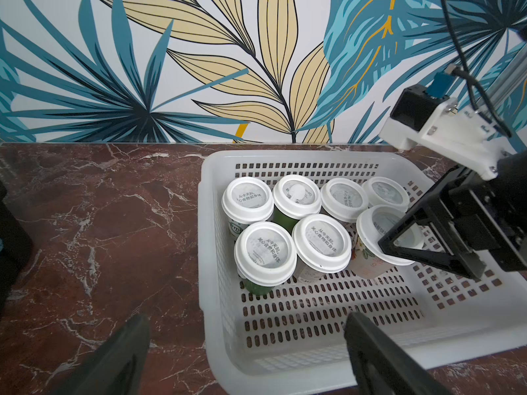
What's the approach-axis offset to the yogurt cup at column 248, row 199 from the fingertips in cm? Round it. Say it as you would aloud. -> Twenty-one centimetres.
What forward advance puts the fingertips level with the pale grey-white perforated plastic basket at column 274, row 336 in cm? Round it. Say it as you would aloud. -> Eleven centimetres.
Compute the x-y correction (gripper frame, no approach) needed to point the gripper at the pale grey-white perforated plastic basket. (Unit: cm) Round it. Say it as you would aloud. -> Right: three centimetres; down: seventeen centimetres.
